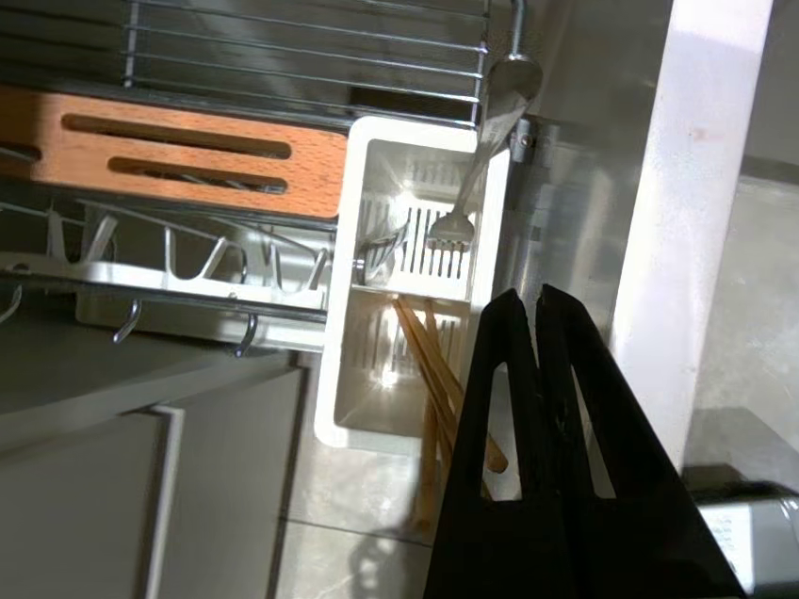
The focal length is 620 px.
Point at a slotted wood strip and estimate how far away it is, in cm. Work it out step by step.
Pixel: (161, 159)
Endpoints: (103, 191), (114, 100)
Apparent size = sqrt((114 - 103)^2 + (191 - 100)^2) = 92 px
Real size: about 4.8 cm
Distance from the camera = focal length * real size / apparent size = 620 * 4.8 / 92 = 32.3 cm
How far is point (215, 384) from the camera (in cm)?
57.8
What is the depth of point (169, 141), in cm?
32.6
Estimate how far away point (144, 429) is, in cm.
44.4
